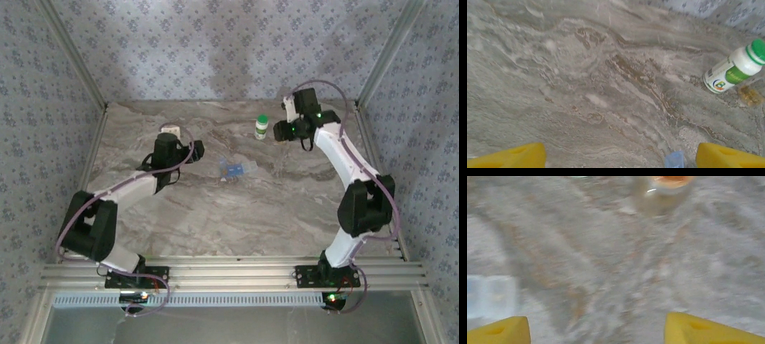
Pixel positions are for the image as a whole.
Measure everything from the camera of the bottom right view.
Along the gripper's pointing direction, would the tan lid at x=666, y=176 lie beyond a 0.066 m advance?
yes
Does the robot need to move its hand up or down, as its camera sees things, to point at the tan lid at x=666, y=176?
Go up to aim at the tan lid at x=666, y=176.
Is the tan lid at x=666, y=176 to your left, gripper-wise?
no
